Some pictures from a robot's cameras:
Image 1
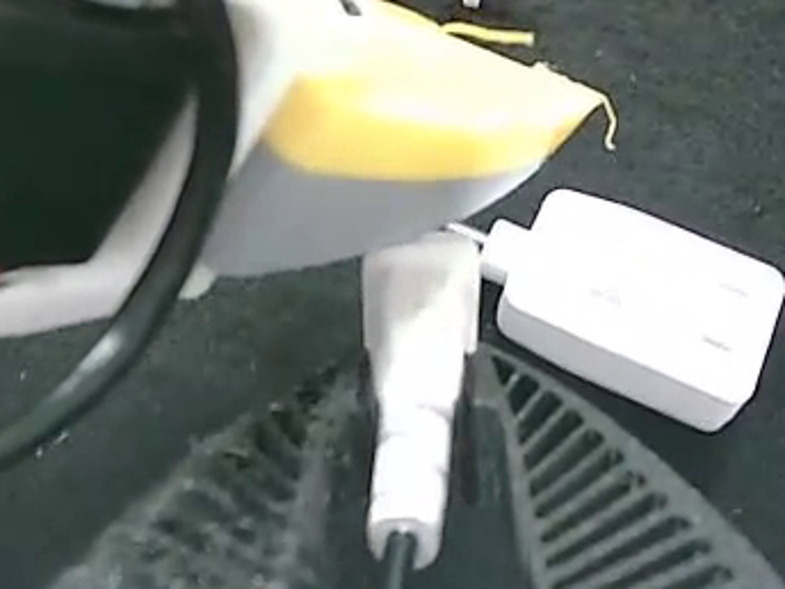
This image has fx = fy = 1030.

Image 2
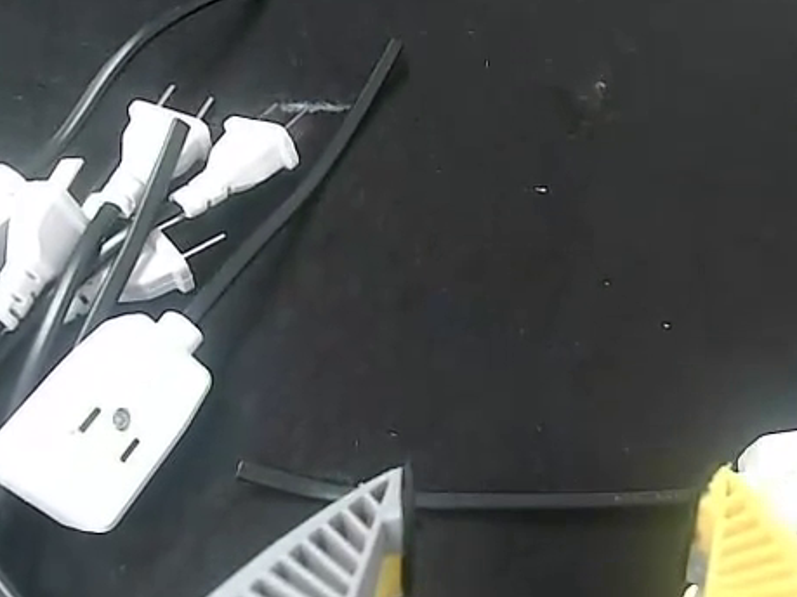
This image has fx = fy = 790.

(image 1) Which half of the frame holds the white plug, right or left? Right
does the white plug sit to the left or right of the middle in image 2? Left
